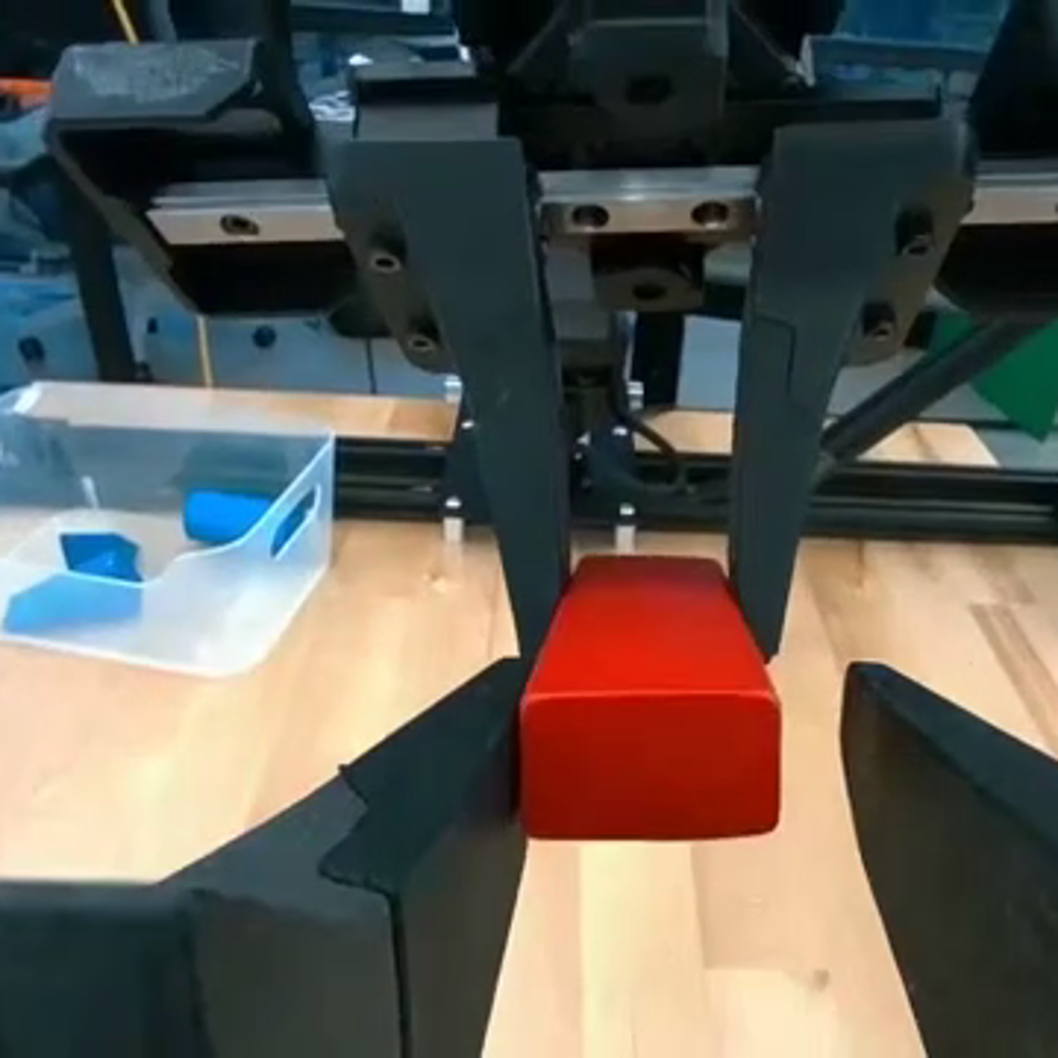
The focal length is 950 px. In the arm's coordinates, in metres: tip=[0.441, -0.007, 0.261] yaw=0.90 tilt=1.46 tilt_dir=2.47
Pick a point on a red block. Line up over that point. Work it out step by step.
Red block: at (650, 703)
Spot straight below the gripper: (693, 703)
Offset right in the image ~ -0.006 m
Offset up in the image ~ -0.013 m
Image right, in the arm's axes = (cos(yaw), sin(yaw)) = (cos(0.90), sin(0.90)) = (0.622, 0.783)
Image up, in the arm's axes = (-sin(yaw), cos(yaw)) = (-0.783, 0.622)
Move = offset right * image right + offset up * image up = -0.006 * (0.622, 0.783) + (-0.013) * (-0.783, 0.622) = (0.006, -0.013) m
Target = tip + move = (0.441, -0.007) + (0.006, -0.013) = (0.447, -0.020) m
Length of the move = sqrt(0.006**2 + (-0.013)**2) = 0.014 m
Lined up before the move (within 0.02 m)? 0.014 < 0.02, so yes
